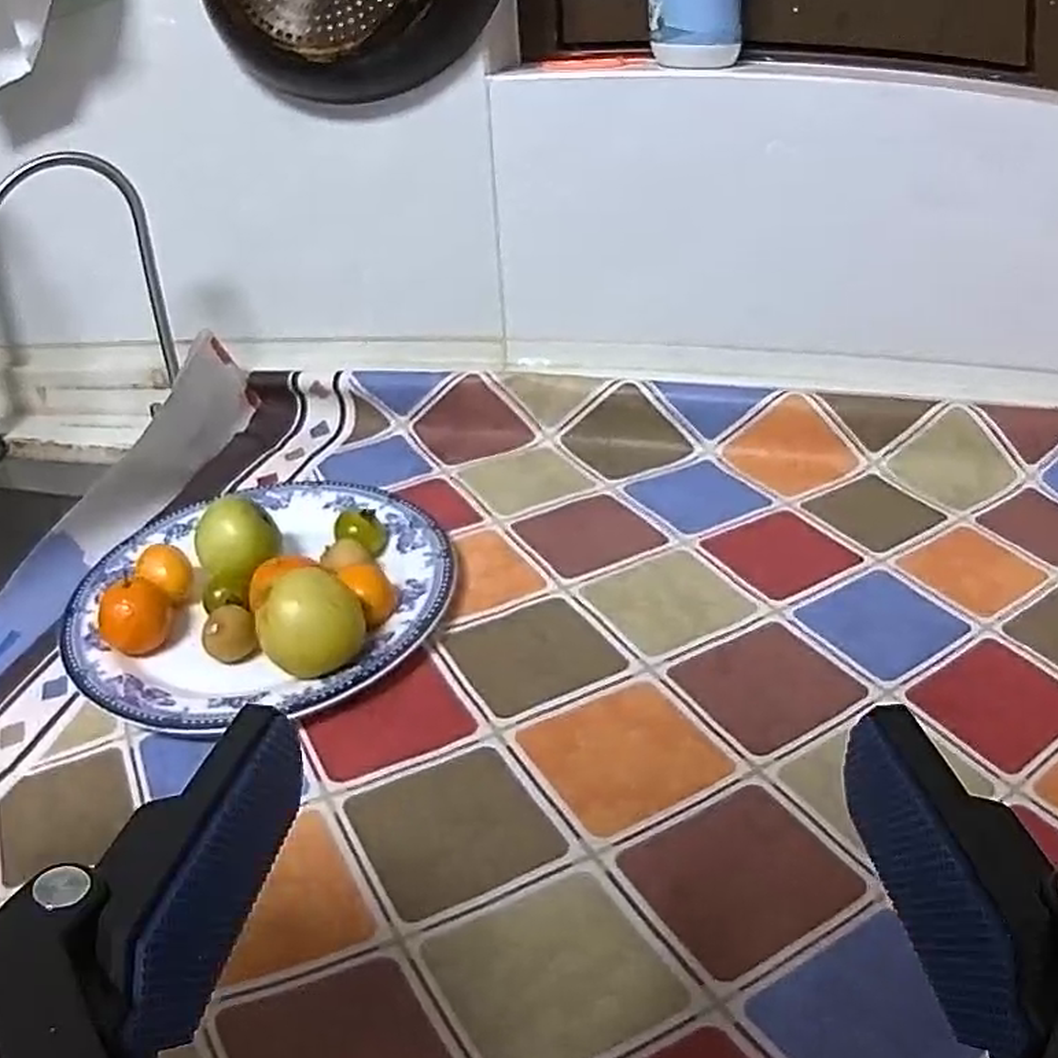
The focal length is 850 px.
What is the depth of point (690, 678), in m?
0.373
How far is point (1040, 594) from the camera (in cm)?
40.6
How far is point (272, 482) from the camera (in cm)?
54.8
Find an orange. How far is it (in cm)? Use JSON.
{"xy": [131, 609], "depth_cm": 37.8}
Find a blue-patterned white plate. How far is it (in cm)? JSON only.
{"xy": [176, 689], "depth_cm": 36.5}
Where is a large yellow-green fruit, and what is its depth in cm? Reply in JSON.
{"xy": [313, 622], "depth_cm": 35.4}
